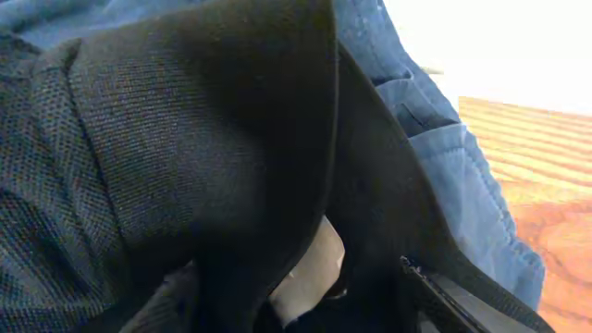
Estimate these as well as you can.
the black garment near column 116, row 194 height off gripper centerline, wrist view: 4 cm up
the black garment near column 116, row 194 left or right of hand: Left
